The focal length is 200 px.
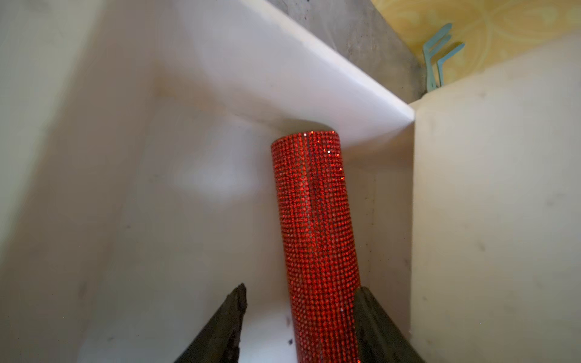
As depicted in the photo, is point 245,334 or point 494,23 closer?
point 245,334

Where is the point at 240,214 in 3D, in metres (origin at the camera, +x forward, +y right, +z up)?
(0.125, -0.033, -0.019)

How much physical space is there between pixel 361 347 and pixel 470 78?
0.11m

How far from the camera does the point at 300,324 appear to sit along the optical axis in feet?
0.34

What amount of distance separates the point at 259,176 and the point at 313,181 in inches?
1.72

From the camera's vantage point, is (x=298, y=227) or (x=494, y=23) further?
(x=494, y=23)

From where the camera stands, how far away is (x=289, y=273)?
0.11 metres

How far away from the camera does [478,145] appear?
0.08 m

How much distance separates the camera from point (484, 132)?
7.9 cm

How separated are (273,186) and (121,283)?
0.09m

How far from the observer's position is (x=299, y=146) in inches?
4.22

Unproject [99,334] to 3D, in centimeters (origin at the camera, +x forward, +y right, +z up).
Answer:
(8.8, -8.4, -6.1)

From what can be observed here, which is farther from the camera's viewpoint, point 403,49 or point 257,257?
point 403,49

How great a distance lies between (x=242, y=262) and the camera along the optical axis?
12.3 centimetres

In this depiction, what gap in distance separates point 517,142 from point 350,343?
0.332ft

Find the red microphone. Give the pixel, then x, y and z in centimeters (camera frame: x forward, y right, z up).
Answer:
(317, 235), at (10.1, 1.1, -2.5)

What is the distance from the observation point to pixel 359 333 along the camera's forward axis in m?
0.09

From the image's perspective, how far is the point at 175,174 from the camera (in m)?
0.11
